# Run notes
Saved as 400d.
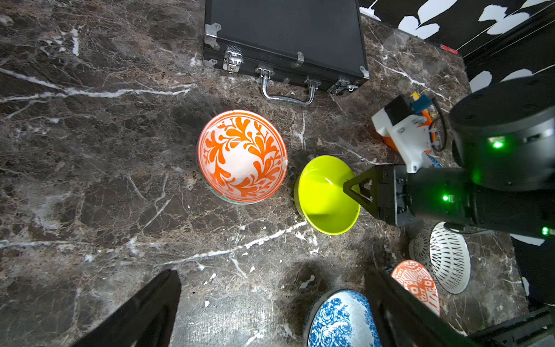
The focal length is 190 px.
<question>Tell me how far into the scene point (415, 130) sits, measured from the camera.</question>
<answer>Around 23 centimeters</answer>
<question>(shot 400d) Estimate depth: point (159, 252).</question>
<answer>Around 25 centimeters</answer>
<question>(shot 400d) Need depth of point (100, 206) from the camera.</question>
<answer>Around 24 centimeters</answer>
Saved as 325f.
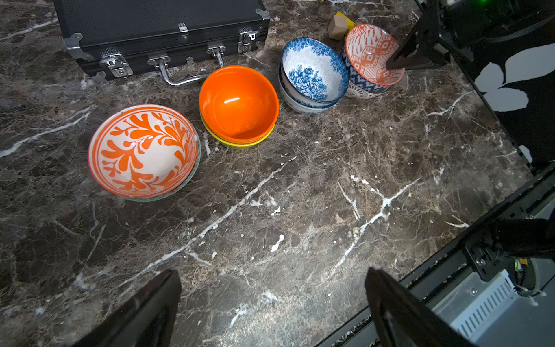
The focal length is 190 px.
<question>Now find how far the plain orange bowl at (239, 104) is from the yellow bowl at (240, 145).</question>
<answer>Around 8 centimeters</answer>
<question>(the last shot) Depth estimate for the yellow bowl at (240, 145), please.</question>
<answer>Around 27 centimeters</answer>
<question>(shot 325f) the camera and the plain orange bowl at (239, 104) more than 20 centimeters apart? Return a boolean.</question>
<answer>True</answer>
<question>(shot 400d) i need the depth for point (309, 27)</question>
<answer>Around 33 centimeters</answer>
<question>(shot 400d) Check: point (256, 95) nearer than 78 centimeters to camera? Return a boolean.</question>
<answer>True</answer>
